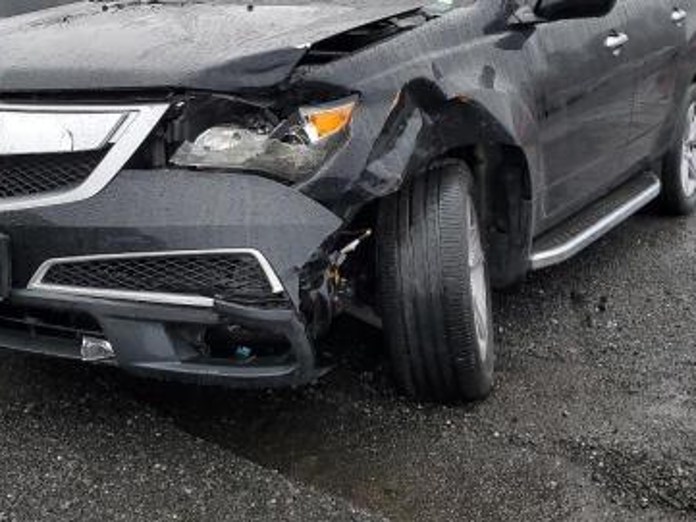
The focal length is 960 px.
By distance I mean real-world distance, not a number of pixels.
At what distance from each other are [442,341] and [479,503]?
474 millimetres

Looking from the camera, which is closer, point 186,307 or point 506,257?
point 186,307

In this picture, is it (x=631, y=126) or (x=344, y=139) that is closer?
(x=344, y=139)

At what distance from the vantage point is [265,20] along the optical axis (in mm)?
2865

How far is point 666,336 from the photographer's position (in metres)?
3.75

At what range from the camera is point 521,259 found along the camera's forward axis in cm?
334

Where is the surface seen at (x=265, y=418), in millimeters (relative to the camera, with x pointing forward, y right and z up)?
(2977, -254, -479)

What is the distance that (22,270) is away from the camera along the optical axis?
248cm

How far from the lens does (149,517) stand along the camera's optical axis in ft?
8.11

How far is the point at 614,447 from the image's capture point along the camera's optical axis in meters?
2.87

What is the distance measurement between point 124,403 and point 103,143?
948 millimetres

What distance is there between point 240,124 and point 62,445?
108cm

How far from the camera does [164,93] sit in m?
2.42

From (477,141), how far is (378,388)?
0.86m

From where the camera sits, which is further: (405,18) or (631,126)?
(631,126)

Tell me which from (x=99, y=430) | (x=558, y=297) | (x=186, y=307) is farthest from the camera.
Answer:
(x=558, y=297)

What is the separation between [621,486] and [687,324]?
1.40 meters

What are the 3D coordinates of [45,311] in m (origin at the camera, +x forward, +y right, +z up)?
(2.54, -0.80, -0.13)

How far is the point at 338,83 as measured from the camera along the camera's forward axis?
2477 mm

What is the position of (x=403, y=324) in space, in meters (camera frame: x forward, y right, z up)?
(2.79, 0.16, -0.18)

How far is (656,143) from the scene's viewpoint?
15.7 ft

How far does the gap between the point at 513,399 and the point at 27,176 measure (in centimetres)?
166

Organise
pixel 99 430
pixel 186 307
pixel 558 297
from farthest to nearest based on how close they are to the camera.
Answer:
pixel 558 297 > pixel 99 430 > pixel 186 307
